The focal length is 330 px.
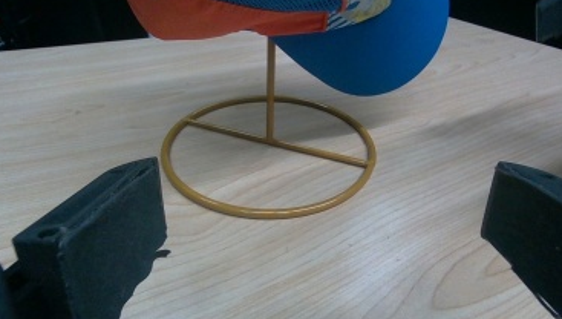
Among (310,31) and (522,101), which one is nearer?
(310,31)

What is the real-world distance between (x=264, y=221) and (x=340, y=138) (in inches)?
4.28

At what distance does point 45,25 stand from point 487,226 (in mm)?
1908

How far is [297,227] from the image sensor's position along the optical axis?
19.1 centimetres

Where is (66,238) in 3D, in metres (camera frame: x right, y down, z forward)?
(-0.038, 0.014, 0.060)

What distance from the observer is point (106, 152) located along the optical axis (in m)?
0.246

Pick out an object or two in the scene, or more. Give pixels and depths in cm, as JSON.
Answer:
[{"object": "cap", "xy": [366, 46], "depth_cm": 20.9}]

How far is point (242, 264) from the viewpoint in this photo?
0.556ft

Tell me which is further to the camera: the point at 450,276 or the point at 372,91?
the point at 372,91

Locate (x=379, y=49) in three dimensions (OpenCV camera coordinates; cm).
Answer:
(6.3, -7.1, 21.3)

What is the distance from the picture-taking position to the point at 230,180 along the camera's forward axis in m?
0.223

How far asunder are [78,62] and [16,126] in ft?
0.483

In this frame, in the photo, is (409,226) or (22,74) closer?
(409,226)

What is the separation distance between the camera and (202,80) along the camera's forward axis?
359 millimetres

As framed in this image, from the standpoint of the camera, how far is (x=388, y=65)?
0.221 m

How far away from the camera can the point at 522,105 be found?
1.097ft

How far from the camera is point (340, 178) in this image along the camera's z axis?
0.227 m

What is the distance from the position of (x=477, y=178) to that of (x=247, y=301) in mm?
182
